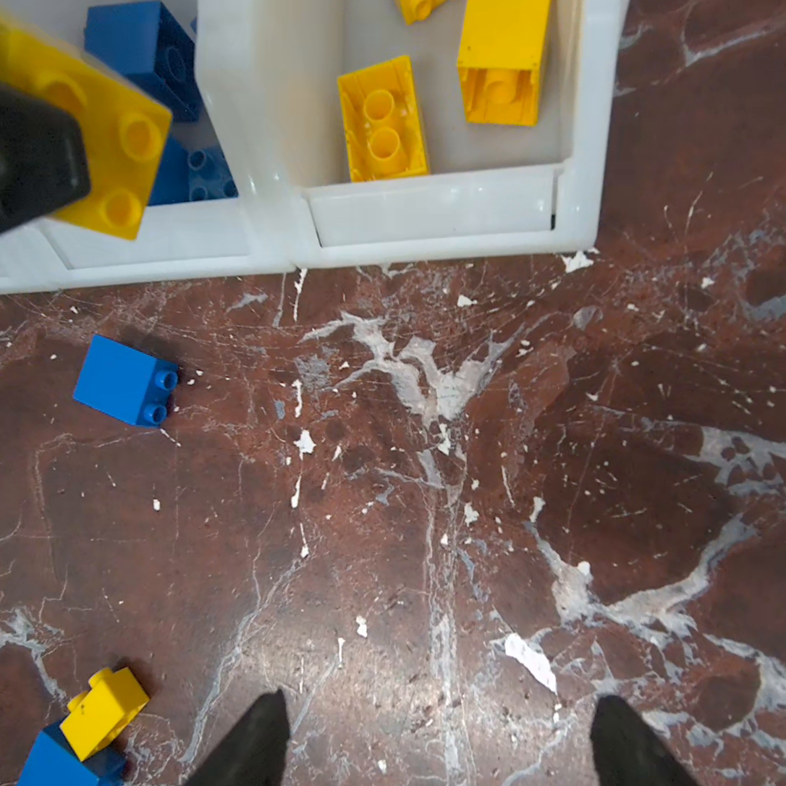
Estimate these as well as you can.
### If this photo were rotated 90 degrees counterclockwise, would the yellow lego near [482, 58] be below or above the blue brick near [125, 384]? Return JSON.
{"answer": "above"}

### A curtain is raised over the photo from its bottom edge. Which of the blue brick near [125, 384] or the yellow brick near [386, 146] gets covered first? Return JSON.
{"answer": "the blue brick"}

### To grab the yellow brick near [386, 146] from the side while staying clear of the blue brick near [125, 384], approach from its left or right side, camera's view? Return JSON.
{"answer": "right"}

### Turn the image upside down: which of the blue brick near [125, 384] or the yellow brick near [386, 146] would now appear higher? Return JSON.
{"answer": "the blue brick"}

